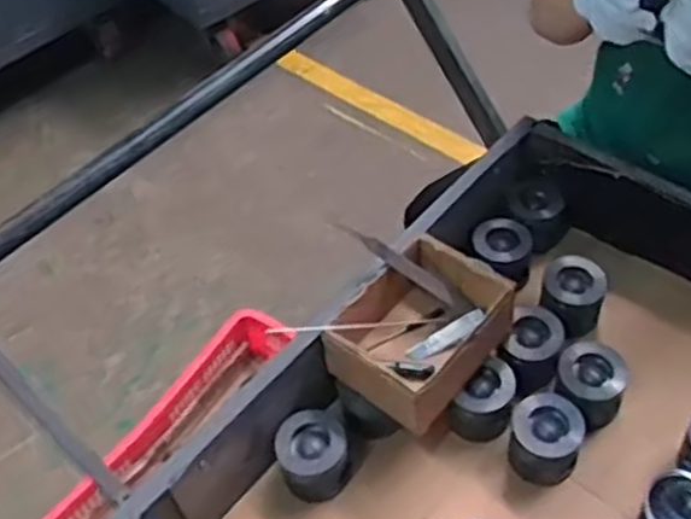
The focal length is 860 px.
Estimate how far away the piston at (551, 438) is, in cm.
103.4
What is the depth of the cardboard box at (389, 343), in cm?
107.3
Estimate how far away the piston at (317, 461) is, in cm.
102.8
